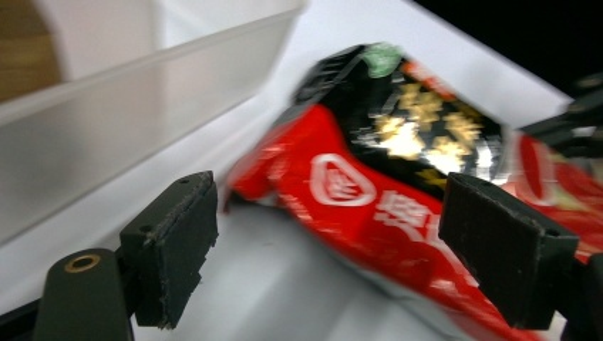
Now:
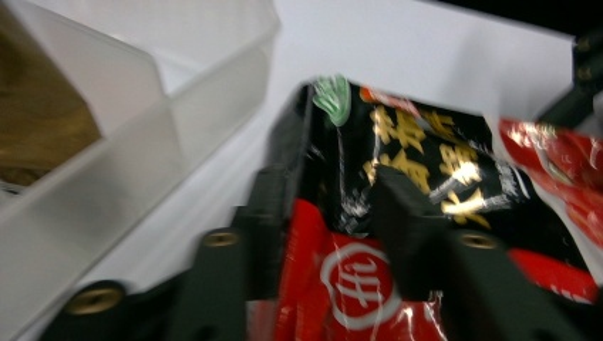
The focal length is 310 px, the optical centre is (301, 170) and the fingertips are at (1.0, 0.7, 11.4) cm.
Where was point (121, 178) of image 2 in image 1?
[81, 135]
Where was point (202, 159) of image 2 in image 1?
[185, 133]
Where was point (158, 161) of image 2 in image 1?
[133, 123]
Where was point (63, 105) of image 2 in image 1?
[15, 26]
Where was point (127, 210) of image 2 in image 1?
[78, 175]
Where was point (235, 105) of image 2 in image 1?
[237, 80]
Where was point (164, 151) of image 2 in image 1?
[142, 113]
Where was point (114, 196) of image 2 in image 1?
[66, 156]
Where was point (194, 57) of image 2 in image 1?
[201, 16]
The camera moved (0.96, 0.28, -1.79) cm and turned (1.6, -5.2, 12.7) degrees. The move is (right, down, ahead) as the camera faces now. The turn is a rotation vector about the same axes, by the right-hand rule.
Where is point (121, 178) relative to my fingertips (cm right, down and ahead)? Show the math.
Match in image 1: (81, 135)
Lens distortion: small
Corrected for the turn = (81, 135) rotated by (-1.6, 5.2, -12.7) degrees = (120, 189)
Shift in y = 189 - 178 = 11 px
Pixels from centre = 189 - 170 = 19 px
Depth = (focal length × move down - pixels from centre × move ahead) / shift = (310 × 0.28 - 19 × (-1.79)) / 11 = (86.8 - (-34.01)) / 11 = 120.81 / 11 = 11.0 cm
Right of the camera = (x - centre x) × depth / focal length = (121 - 301) × 11.0 / 310 = -6.4 cm
Down from the camera = (y - centre y) × depth / focal length = (178 - 170) × 11.0 / 310 = 0.3 cm
From the fingertips = (right, down, depth) - fingertips = (-6.4, 0.3, 11.0) - (1.0, 0.7, 11.4) = (-7.4, -0.4, -0.4) cm
Would the fingertips close on that exact spot? no
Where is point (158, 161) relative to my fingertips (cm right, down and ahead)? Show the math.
Match in image 1: (133, 123)
Lens distortion: small
Corrected for the turn = (133, 123) rotated by (-1.6, 5.2, -12.7) degrees = (163, 167)
Shift in y = 167 - 161 = 6 px, too small to triangulate
Estimated depth ≈ 12.0 cm
Right of the camera = (x - centre x) × depth / focal length = (158 - 301) × 12.0 / 310 = -5.5 cm
Down from the camera = (y - centre y) × depth / focal length = (161 - 170) × 12.0 / 310 = -0.3 cm
From the fingertips = (right, down, depth) - fingertips = (-5.5, -0.3, 12.0) - (1.0, 0.7, 11.4) = (-6.5, -1.0, 0.6) cm
Would the fingertips close on that exact spot? no
